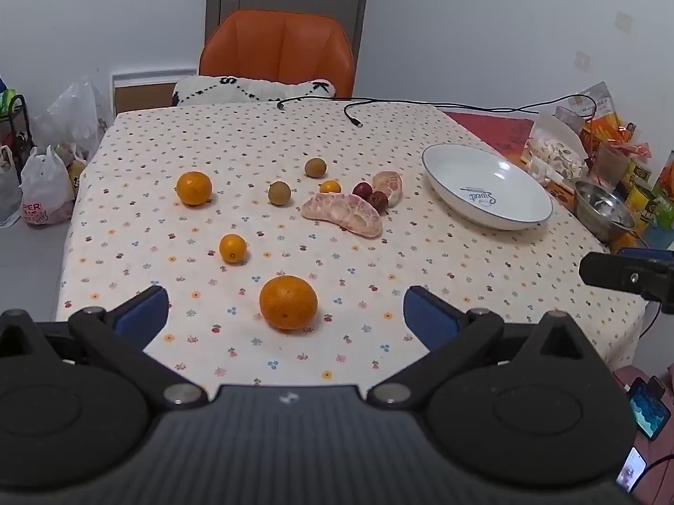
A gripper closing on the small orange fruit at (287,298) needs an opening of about 4.3 cm.
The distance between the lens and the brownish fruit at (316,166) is 45.6 cm.
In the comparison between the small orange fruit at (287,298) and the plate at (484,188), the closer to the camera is the small orange fruit.
